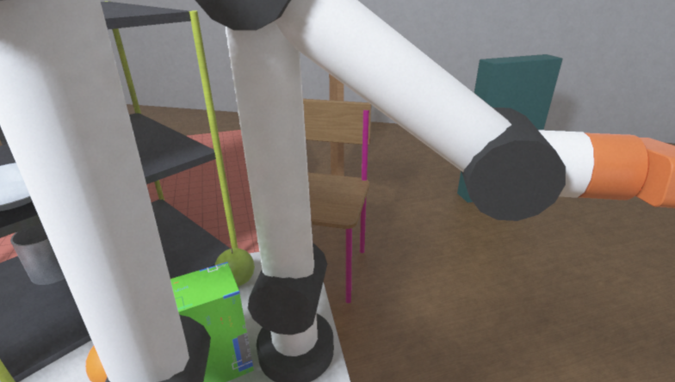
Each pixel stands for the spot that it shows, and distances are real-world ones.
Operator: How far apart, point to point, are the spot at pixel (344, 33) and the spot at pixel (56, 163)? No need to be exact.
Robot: about 23 cm
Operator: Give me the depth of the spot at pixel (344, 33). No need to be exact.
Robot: about 32 cm
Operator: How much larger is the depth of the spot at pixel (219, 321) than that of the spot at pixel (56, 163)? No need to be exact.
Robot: about 26 cm
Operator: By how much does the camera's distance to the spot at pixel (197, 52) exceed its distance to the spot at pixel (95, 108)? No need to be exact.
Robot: about 35 cm
